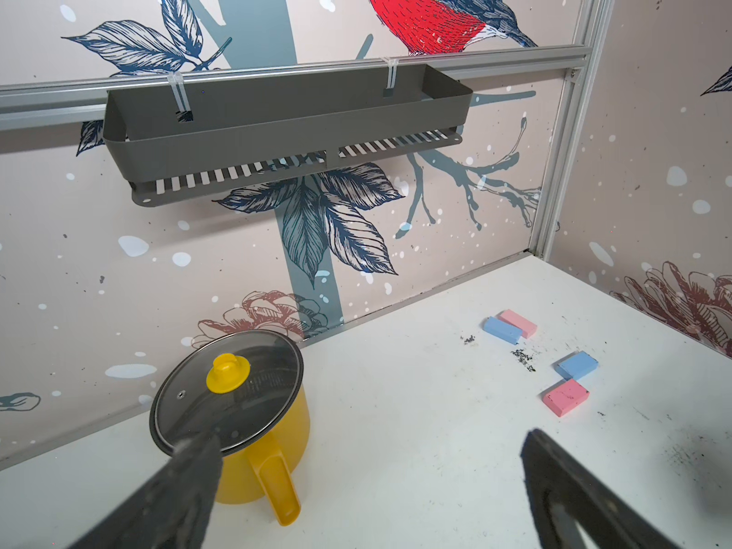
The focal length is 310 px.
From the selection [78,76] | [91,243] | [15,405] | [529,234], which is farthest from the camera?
[529,234]

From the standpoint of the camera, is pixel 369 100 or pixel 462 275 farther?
pixel 462 275

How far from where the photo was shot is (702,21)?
0.455 metres

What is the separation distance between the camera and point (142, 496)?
6.9 centimetres

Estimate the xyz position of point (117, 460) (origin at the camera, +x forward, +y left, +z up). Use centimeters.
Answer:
(43.8, 34.7, -24.3)

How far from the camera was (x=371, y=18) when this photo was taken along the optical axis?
44.8 centimetres

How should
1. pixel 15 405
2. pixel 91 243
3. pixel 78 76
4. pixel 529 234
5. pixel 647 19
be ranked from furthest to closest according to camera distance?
pixel 529 234, pixel 647 19, pixel 15 405, pixel 91 243, pixel 78 76

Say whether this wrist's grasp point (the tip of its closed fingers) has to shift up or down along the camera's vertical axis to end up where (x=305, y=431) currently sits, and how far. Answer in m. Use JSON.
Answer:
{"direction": "down", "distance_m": 0.147}

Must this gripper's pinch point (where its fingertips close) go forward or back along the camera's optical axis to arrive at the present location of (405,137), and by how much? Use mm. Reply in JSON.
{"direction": "forward", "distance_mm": 278}

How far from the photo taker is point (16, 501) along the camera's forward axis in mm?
406

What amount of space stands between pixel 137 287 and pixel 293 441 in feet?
1.034

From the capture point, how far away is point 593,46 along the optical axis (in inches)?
23.31

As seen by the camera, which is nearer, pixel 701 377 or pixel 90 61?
pixel 90 61

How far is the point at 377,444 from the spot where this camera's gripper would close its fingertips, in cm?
37.5

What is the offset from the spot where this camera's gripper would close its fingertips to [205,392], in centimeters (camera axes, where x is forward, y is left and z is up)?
(26.1, 18.5, -7.7)

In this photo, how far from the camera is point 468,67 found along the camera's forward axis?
50.9 centimetres

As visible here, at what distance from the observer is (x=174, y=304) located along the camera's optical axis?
49.5 cm

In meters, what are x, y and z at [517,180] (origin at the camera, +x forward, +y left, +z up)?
(0.721, -0.357, 0.208)

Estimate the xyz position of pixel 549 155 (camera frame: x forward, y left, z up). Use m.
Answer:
(0.723, -0.436, 0.266)

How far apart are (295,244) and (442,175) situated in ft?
1.059

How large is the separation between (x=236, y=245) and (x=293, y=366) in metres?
0.223

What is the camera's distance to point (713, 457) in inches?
15.18

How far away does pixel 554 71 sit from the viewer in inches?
24.55

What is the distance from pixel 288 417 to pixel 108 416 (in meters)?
0.375

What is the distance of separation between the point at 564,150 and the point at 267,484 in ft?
2.683

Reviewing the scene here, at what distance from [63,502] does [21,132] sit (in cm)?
42.2

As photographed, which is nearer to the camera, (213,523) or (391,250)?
(213,523)
